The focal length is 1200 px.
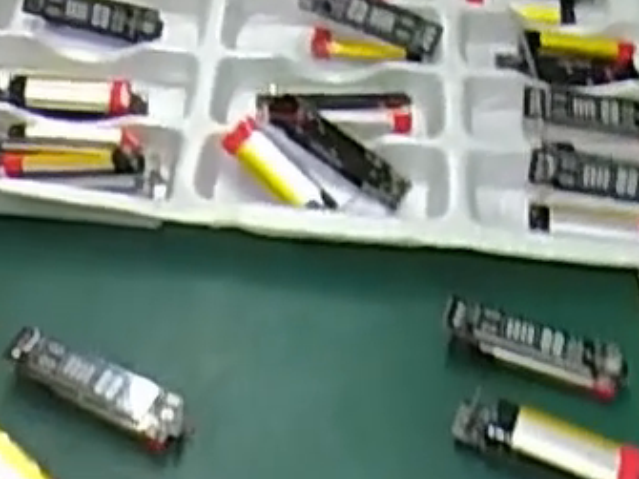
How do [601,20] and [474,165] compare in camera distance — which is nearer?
[474,165]

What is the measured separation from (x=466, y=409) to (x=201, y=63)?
0.197 metres

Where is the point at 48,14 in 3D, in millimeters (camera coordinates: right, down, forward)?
(-130, -108, 565)

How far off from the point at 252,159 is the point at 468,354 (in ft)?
0.411

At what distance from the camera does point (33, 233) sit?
0.486m

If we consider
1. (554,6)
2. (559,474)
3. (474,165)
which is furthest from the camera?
(554,6)

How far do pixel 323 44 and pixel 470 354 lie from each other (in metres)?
0.184

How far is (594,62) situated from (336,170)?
0.146m

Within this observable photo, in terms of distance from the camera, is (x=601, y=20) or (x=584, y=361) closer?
(x=584, y=361)

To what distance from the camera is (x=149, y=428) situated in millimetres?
424

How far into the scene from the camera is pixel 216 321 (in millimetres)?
469

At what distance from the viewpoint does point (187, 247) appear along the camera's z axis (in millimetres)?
492

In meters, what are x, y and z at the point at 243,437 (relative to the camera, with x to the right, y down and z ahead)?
(-0.027, 0.070, 0.441)

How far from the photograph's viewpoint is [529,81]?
553 millimetres

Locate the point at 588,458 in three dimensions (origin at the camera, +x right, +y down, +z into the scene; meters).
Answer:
(0.094, 0.076, 0.430)

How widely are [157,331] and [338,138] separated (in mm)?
118

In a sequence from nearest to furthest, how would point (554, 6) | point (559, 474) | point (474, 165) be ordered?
point (559, 474) < point (474, 165) < point (554, 6)

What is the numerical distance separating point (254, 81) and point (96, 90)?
7.2 centimetres

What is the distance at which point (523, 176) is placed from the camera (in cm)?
52.1

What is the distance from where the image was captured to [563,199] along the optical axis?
50.9 centimetres

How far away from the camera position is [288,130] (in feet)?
1.696

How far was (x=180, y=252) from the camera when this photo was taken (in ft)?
1.615

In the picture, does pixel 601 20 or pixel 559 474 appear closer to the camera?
pixel 559 474
